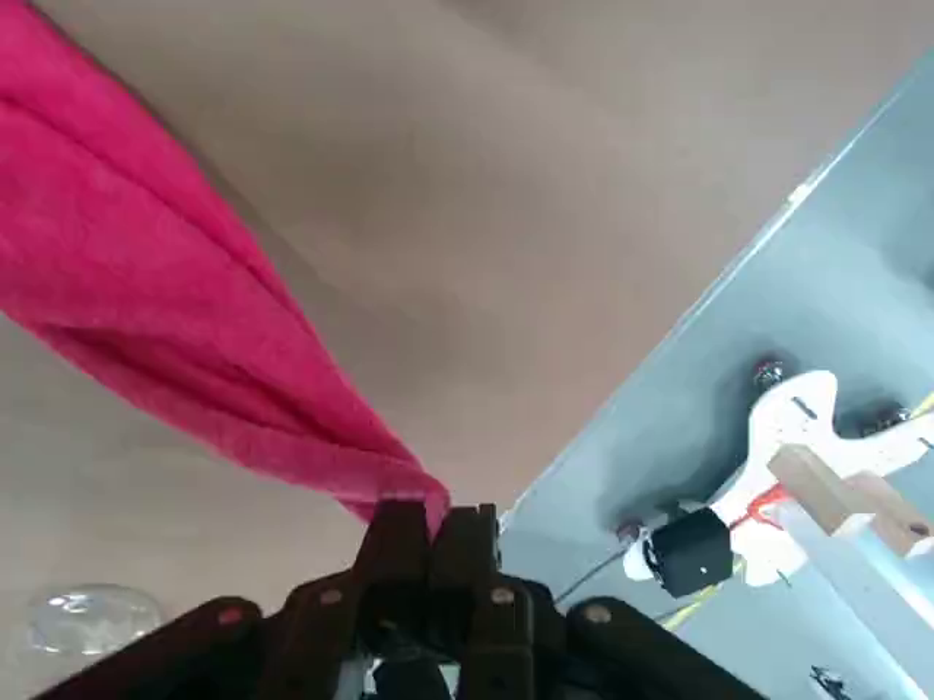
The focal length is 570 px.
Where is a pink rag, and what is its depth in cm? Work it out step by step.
Pixel: (132, 269)
Edge pixels: (100, 381), (248, 232)
Size in pixels = √((248 − 100)² + (381 − 232)²) = 210 px
Real size ≈ 7.7 cm
Depth = focal length × real size / size in pixels = 570 × 7.7 / 210 = 20.9 cm
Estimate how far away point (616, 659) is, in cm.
8.9
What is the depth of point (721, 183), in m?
0.254
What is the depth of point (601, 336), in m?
0.289
